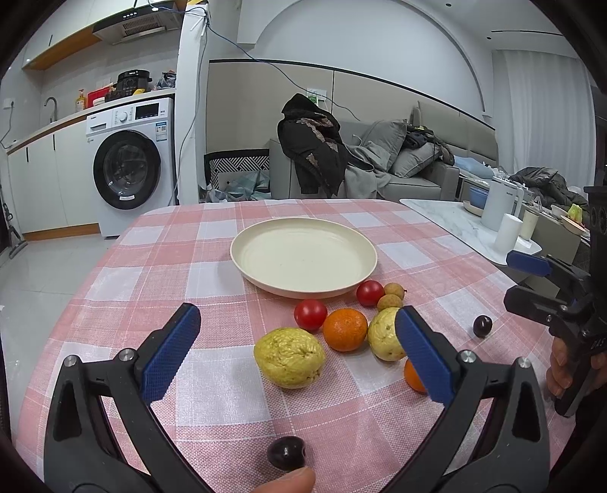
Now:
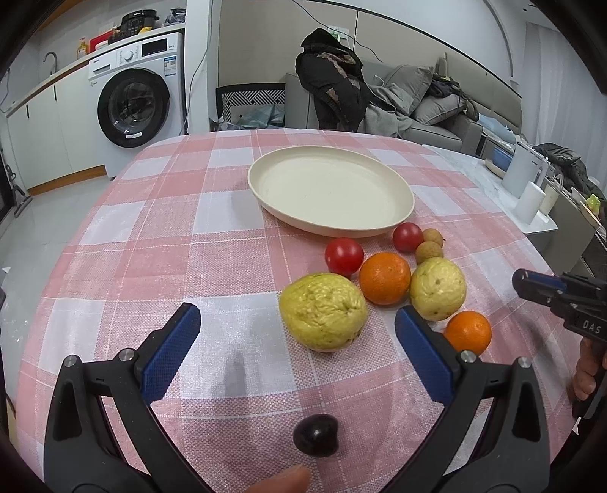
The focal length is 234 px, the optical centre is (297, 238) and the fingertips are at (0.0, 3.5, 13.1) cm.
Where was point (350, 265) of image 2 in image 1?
[315, 321]
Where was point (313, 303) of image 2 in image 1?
[277, 349]
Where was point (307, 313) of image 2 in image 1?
[273, 357]
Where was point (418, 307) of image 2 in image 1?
[375, 350]
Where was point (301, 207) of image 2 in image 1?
[275, 275]
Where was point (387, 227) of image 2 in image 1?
[351, 286]
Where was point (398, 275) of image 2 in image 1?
[354, 325]
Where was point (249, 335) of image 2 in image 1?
[232, 378]
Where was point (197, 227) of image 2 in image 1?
[188, 293]
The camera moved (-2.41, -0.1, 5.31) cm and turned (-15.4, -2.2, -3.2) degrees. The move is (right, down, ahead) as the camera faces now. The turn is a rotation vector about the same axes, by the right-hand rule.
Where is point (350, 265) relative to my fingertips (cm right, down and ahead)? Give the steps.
Same point in image 1: (315, 321)
Lens distortion: small
Corrected for the turn = (315, 321) rotated by (15.4, 2.2, 3.2) degrees = (320, 256)
Parallax in x = 320 - 350 = -30 px
Pixels from centre = 320 - 297 = 23 px
Depth = (focal length * move right - pixels from centre * move ahead) / parallax = (234 * (-2.41) - 23 * 5.31) / (-30) = (-563.94 - 122.13) / (-30) = -686.07 / (-30) = 22.9 cm
Right of the camera = (x - centre x) * depth / focal length = (350 - 297) * 22.9 / 234 = 5.2 cm
Down from the camera = (y - centre y) * depth / focal length = (265 - 238) * 22.9 / 234 = 2.6 cm
Offset = (right, down, depth) - fingertips = (5.2, 2.6, 22.9) - (0.0, 3.5, 13.1) = (5.2, -0.9, 9.8) cm
Would the fingertips close on that exact spot? no
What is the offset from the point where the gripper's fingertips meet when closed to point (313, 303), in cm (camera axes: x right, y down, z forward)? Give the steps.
Same point in image 1: (277, 349)
Lens distortion: small
Corrected for the turn = (277, 349) rotated by (15.4, 2.2, 3.2) degrees = (283, 278)
Parallax in x = 283 - 313 = -30 px
Pixels from centre = 283 - 297 = -14 px
Depth = (focal length * move right - pixels from centre * move ahead) / parallax = (234 * (-2.41) - (-14) * 5.31) / (-30) = (-563.94 - (-74.34)) / (-30) = -489.6 / (-30) = 16.3 cm
Right of the camera: about 1.1 cm
Down from the camera: about 4.7 cm
Offset = (right, down, depth) - fingertips = (1.1, 4.7, 16.3) - (0.0, 3.5, 13.1) = (1.1, 1.2, 3.2) cm
Would the fingertips close on that exact spot? no
